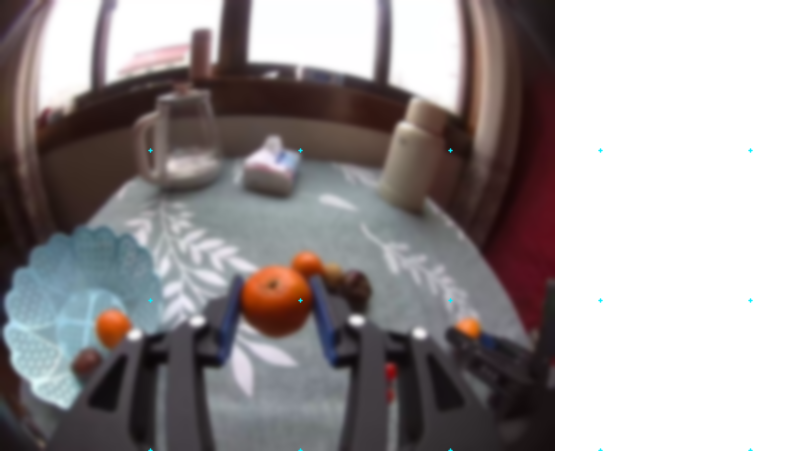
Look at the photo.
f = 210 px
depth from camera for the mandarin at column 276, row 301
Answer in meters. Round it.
0.10 m.
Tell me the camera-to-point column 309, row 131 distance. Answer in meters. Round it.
0.58 m.
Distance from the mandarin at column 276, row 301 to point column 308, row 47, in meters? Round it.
0.81 m.
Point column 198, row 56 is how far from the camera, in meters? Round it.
0.42 m.
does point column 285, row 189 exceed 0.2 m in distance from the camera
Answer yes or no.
Yes.
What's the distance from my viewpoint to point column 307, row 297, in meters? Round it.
0.10 m.
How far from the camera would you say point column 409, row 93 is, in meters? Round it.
0.60 m.
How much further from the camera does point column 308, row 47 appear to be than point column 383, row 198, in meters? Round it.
0.10 m.
